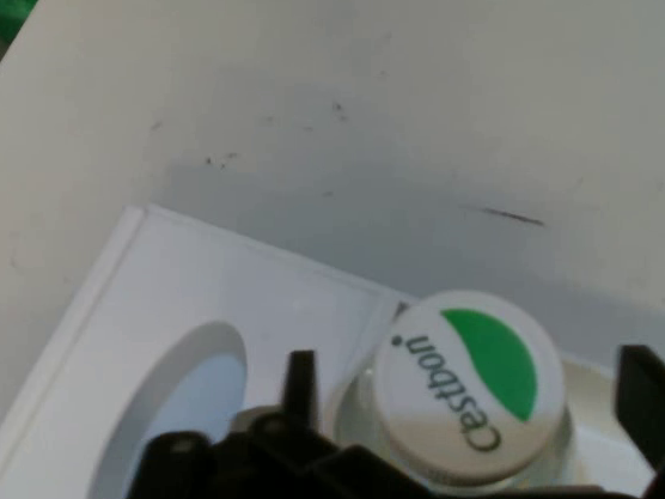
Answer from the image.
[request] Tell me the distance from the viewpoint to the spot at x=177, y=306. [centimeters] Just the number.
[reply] 25.7
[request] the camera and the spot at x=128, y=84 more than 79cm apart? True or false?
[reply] false
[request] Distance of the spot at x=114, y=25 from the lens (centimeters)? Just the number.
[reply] 42.4
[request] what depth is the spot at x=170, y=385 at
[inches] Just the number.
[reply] 10.6
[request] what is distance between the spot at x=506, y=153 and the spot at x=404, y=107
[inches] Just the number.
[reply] 2.3
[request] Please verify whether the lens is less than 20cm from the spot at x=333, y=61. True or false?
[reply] false
